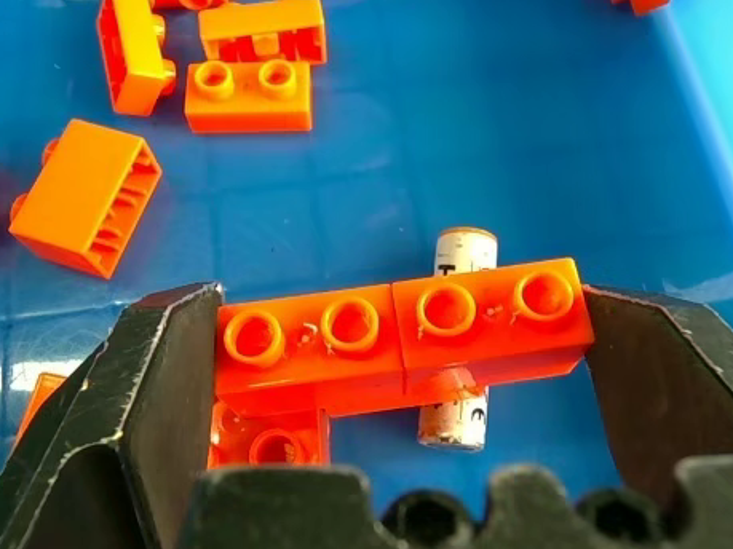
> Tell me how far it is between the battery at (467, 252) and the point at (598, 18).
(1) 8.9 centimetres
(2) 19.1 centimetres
1
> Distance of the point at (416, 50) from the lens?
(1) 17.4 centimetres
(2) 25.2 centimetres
1
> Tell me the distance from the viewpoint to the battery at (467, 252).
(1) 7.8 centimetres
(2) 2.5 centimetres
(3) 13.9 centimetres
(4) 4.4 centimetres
3
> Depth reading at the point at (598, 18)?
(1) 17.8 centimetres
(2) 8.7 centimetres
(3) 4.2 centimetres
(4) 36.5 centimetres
1
